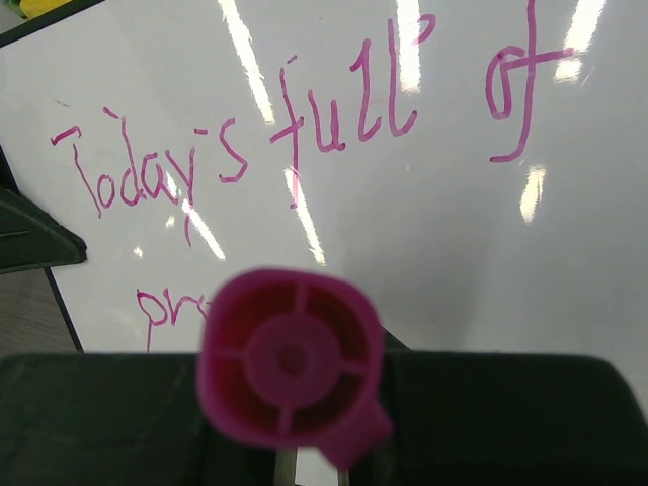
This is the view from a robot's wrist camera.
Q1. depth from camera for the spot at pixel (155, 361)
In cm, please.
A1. 3.4 centimetres, roughly.

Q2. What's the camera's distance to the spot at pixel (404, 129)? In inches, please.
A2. Roughly 6.1 inches from the viewpoint.

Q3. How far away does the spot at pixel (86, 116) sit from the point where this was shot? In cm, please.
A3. It's 21.7 centimetres away.

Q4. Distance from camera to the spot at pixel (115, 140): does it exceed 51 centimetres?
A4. No.

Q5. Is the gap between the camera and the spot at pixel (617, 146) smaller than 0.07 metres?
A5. No.

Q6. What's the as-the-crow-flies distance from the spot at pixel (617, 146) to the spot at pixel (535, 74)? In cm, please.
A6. Just about 3.6 centimetres.

